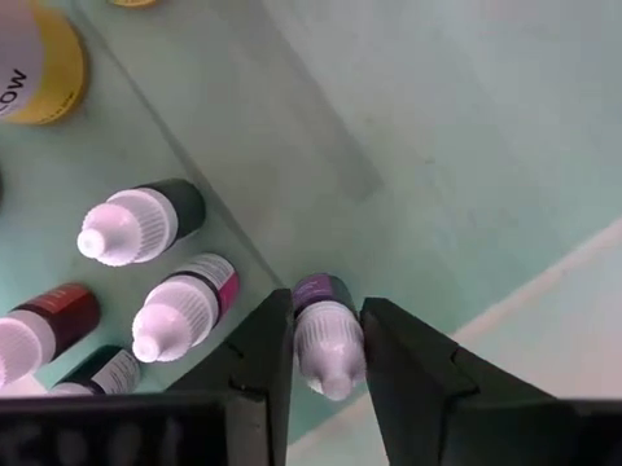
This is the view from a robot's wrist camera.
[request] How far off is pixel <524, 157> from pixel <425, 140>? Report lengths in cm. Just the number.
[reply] 2.9
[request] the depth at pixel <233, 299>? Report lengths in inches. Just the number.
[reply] 5.0
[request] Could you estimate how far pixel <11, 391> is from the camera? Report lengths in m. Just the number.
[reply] 0.145
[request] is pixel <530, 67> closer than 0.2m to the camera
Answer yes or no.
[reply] Yes
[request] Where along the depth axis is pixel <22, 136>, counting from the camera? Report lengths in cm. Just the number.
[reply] 12.9
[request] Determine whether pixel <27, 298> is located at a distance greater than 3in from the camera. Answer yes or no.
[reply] Yes
